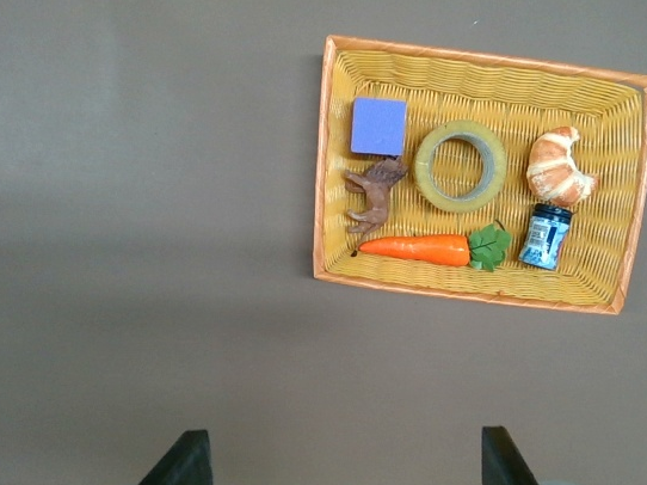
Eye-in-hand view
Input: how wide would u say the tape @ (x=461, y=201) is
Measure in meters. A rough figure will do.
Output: About 0.11 m across.
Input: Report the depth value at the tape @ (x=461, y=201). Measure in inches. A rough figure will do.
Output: The tape @ (x=461, y=201) sits about 23 in away.
